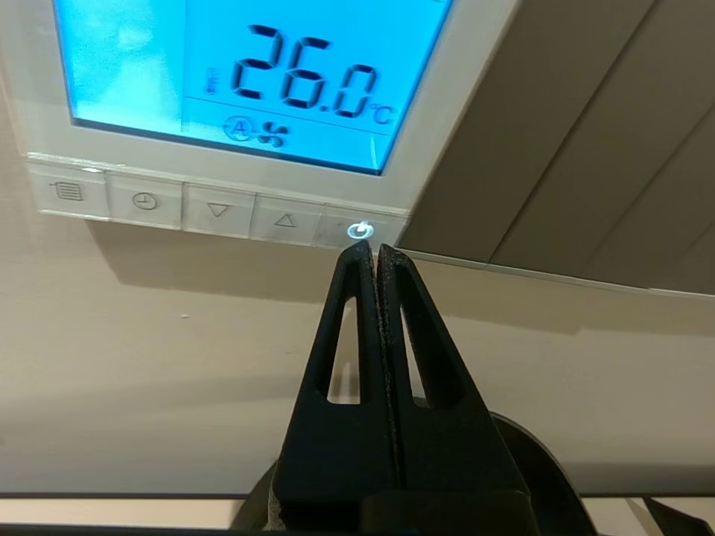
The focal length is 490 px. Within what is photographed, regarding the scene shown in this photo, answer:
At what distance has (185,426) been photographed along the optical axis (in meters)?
0.228

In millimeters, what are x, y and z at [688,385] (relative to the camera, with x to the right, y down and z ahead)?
(166, 59, 247)

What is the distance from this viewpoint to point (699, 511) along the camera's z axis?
0.313 metres

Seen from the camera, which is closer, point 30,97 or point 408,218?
point 30,97

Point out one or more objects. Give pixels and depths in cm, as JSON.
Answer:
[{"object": "wall control panel", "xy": [430, 133], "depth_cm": 10.3}]

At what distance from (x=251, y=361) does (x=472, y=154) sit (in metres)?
0.124

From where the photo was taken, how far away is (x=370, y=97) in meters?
0.095

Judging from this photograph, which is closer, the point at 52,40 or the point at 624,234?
the point at 52,40

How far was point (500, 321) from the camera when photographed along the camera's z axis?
0.618ft

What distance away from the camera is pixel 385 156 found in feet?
0.346

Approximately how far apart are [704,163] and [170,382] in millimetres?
195

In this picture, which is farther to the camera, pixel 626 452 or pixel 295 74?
pixel 626 452

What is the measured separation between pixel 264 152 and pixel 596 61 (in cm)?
7.0

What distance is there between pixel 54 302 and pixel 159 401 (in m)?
0.074

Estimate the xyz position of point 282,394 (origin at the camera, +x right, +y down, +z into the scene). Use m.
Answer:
(-0.034, 0.057, 0.214)

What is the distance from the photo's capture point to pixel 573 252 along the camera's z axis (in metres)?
0.138

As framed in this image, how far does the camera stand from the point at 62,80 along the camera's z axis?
0.085 meters

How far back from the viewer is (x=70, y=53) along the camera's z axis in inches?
3.24
